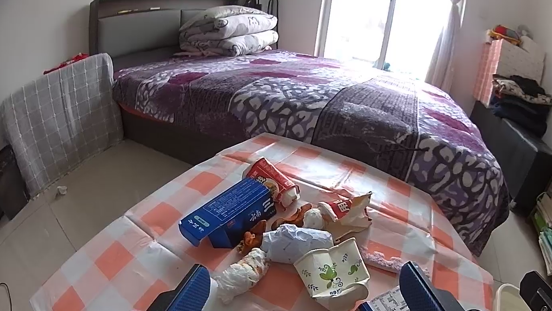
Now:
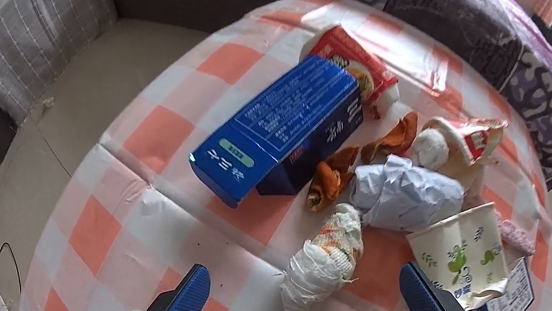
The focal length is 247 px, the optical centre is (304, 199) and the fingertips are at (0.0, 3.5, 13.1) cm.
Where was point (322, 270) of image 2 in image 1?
[237, 272]
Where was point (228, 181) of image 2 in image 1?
[196, 232]
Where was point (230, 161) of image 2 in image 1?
[198, 224]
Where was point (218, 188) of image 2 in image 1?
[191, 236]
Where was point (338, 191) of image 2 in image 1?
[254, 243]
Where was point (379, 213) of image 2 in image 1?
[272, 250]
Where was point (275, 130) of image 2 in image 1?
[221, 212]
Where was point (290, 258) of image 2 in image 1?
[223, 271]
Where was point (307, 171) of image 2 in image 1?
[239, 237]
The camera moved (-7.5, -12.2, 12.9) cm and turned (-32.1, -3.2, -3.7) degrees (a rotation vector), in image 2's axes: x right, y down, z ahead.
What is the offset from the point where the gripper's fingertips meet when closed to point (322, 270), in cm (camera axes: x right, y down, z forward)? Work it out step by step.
In image 1: (237, 272)
Lens distortion: small
Corrected for the turn = (237, 272) rotated by (32.1, 3.2, 3.7) degrees = (252, 126)
Shift in y = 126 - 270 = -144 px
Pixels from centre = 126 - 199 = -73 px
Depth = (focal length · move down - pixels from centre · move ahead) / shift = (247 · (-12.2) - (-73) · 12.9) / (-144) = (-3013.4 - (-941.7)) / (-144) = -2071.7 / (-144) = 14.4 cm
Right of the camera ≈ 1.1 cm
Down from the camera ≈ 4.3 cm
Offset = (right, down, depth) - fingertips = (1.1, 4.3, 14.4) - (0.0, 3.5, 13.1) = (1.1, 0.8, 1.3) cm
Would the fingertips close on that exact spot? maybe
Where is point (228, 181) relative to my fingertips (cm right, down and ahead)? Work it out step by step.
In image 1: (196, 232)
Lens distortion: small
Corrected for the turn = (196, 232) rotated by (32.1, 3.2, 3.7) degrees = (206, 80)
Shift in y = 80 - 181 = -101 px
Pixels from centre = 80 - 199 = -119 px
Depth = (focal length · move down - pixels from centre · move ahead) / shift = (247 · (-12.2) - (-119) · 12.9) / (-101) = (-3013.4 - (-1535.1)) / (-101) = -1478.3 / (-101) = 14.6 cm
Right of the camera ≈ -4.7 cm
Down from the camera ≈ -1.1 cm
Offset = (right, down, depth) - fingertips = (-4.7, -1.1, 14.6) - (0.0, 3.5, 13.1) = (-4.7, -4.6, 1.5) cm
Would the fingertips close on that exact spot? no
